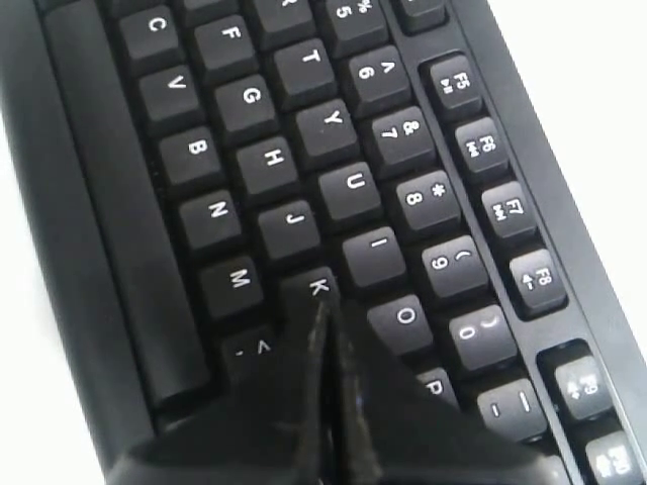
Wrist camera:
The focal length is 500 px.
i need the depth for the keyboard near 254,101
In mm, please. Answer in JSON.
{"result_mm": 139}
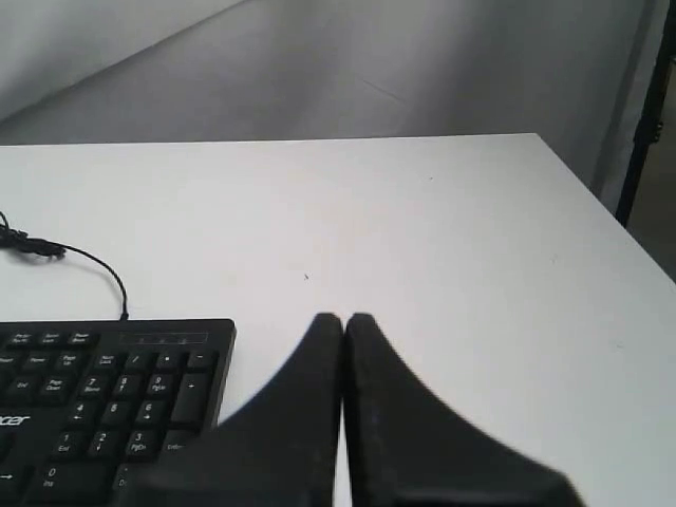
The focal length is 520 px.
i need the depth for the dark post near 643,117
In mm, please. Answer in JSON.
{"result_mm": 846}
